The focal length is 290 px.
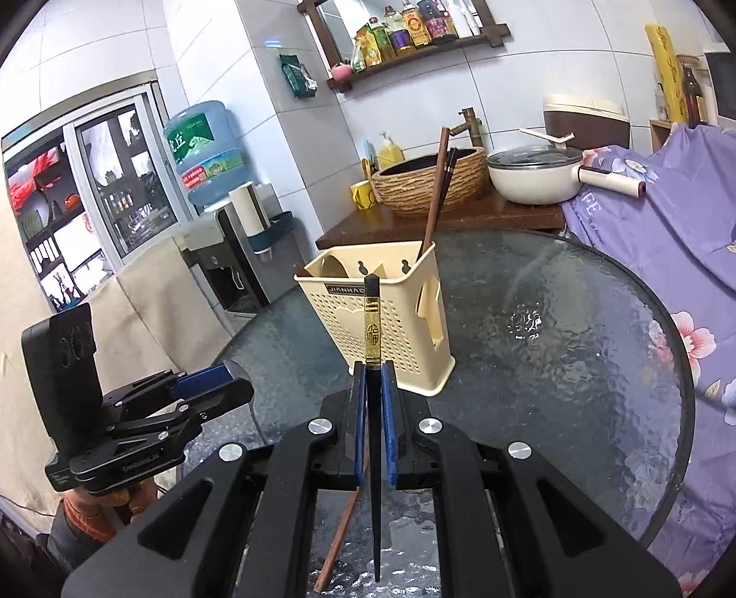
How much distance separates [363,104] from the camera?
1051 mm

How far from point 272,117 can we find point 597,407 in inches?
44.18

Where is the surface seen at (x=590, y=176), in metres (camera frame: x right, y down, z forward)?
(0.514, -0.280, 0.481)

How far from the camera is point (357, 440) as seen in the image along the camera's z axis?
0.247ft

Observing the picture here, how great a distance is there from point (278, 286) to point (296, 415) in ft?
2.590

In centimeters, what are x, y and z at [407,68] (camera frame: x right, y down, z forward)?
(15.5, -90.9, 87.5)

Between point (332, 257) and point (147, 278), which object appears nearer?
point (332, 257)

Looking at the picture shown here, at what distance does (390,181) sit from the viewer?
2.576ft

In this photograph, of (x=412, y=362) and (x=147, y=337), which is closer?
(x=412, y=362)

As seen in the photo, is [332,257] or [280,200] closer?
[332,257]

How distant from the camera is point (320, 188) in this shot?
1025mm

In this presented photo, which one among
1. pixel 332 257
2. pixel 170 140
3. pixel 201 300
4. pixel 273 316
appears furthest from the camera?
pixel 201 300

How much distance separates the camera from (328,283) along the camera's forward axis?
0.915 feet

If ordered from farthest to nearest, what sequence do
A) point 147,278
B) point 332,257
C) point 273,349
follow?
1. point 147,278
2. point 273,349
3. point 332,257

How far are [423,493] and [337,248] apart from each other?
0.927 feet

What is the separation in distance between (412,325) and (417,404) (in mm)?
164

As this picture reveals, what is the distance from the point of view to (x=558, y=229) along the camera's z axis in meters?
0.600

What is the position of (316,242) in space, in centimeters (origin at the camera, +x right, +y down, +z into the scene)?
(-18.1, -19.8, 100.1)

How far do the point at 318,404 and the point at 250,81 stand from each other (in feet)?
3.509

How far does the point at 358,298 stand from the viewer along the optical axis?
0.880 feet

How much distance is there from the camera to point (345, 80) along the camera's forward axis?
0.932 m

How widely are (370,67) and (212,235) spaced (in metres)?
0.866

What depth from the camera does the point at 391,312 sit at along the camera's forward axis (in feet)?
0.835
